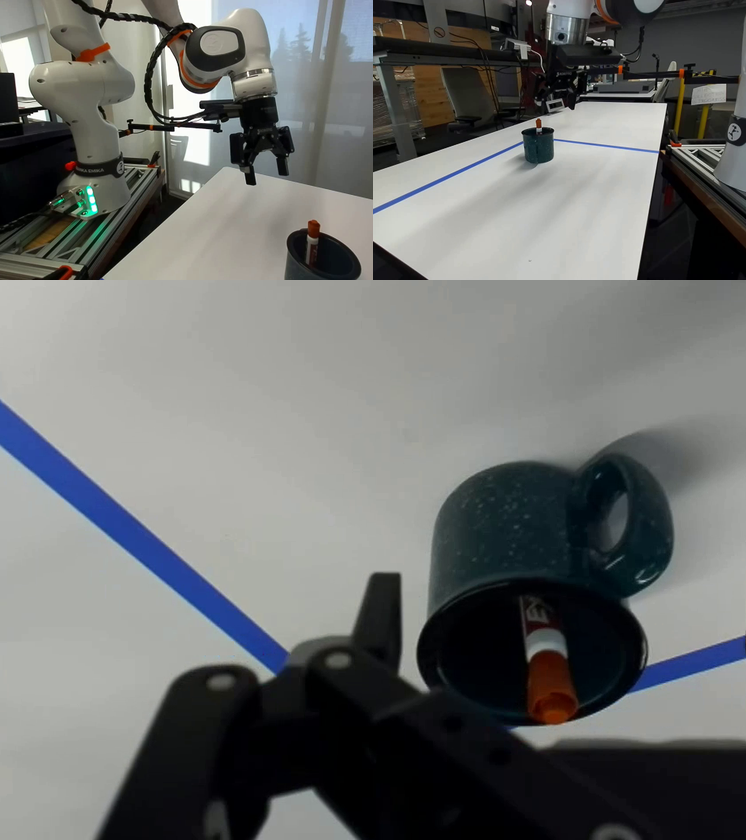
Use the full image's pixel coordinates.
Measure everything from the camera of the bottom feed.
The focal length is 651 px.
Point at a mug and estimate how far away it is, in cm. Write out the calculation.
Location: (500, 530)
Opposite edges: (430, 569), (628, 597)
Size in the image = √((628 − 430)² + (597 − 569)²) = 200 px
Real size ≈ 9.1 cm
Depth = focal length × real size / size in the image = 651 × 9.1 / 200 = 29.6 cm
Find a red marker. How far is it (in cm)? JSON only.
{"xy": [547, 667], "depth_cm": 26.1}
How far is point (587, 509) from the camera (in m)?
0.32
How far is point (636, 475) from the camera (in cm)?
29.3
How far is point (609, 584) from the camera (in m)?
0.28
